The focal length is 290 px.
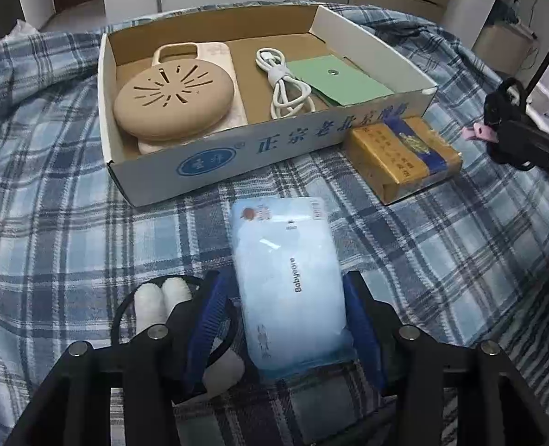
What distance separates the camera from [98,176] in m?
0.16

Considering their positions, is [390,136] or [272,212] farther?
[390,136]

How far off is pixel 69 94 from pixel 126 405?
0.869ft

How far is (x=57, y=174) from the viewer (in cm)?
15.2

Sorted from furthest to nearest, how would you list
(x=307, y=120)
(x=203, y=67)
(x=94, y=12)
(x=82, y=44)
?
(x=94, y=12) → (x=82, y=44) → (x=203, y=67) → (x=307, y=120)

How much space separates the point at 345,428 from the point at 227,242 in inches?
4.32

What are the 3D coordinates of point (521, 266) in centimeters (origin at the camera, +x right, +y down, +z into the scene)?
(19.2, 3.9, 15.8)

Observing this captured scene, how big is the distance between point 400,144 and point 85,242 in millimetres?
207

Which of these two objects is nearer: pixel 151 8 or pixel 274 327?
pixel 274 327

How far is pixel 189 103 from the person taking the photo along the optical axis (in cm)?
15.2

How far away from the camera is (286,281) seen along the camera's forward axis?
0.360 feet

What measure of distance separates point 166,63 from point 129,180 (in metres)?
0.11

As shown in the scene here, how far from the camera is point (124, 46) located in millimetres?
203

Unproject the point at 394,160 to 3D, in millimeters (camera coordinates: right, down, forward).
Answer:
(75, -39, 165)

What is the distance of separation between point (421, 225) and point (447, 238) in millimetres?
22

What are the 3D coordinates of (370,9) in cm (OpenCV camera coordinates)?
(13.3, -29.7, 29.9)

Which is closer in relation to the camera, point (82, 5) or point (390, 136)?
point (390, 136)

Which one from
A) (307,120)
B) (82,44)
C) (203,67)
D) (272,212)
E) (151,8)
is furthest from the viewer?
(151,8)

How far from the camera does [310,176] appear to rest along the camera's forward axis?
0.17 meters

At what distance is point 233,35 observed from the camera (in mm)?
251

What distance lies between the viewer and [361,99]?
20.8 centimetres

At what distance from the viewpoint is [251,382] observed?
112mm

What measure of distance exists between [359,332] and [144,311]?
0.258 feet
